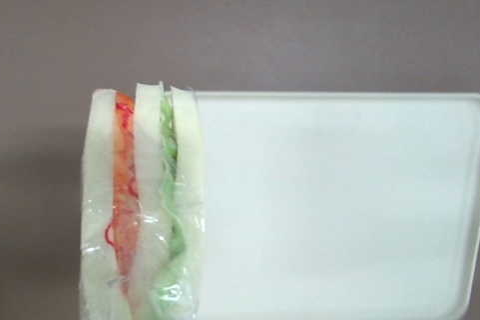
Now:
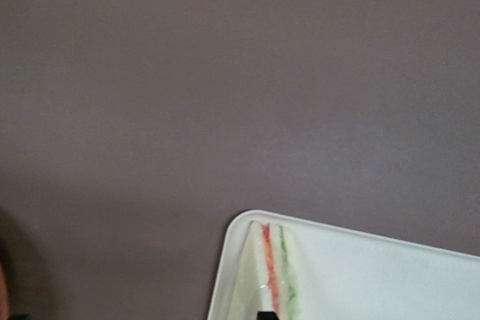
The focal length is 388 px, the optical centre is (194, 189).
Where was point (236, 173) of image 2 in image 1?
[122, 59]
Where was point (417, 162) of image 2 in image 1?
[326, 3]
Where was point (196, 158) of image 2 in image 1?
[71, 50]
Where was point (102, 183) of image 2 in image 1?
out of view
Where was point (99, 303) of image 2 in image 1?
[6, 244]
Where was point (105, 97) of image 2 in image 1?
out of view
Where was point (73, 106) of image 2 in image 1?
out of view
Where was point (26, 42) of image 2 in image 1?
out of view
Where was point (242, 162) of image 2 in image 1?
[127, 44]
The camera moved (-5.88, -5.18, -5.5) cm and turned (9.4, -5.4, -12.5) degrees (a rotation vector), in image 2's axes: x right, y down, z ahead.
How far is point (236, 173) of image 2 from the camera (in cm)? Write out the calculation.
In image 1: (122, 59)
Lens distortion: small
Without the rotation = (122, 59) rotated by (-9.4, 5.4, 12.5) degrees = (183, 119)
Parallax in y = 119 − 173 = -54 px
Pixels from centre = 119 − 189 = -70 px
Depth = (focal length × move down − pixels from centre × move ahead) / parallax = (388 × (-5.18) − (-70) × (-5.5)) / (-54) = (-2009.84 − 385) / (-54) = -2394.84 / (-54) = 44.3 cm
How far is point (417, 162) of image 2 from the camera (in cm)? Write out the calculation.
In image 1: (326, 3)
Lens distortion: small
Without the rotation = (326, 3) rotated by (-9.4, 5.4, 12.5) degrees = (390, 105)
Parallax in y = 105 − 162 = -57 px
Pixels from centre = 105 − 189 = -84 px
Depth = (focal length × move down − pixels from centre × move ahead) / parallax = (388 × (-5.18) − (-84) × (-5.5)) / (-57) = (-2009.84 − 462) / (-57) = -2471.84 / (-57) = 43.4 cm
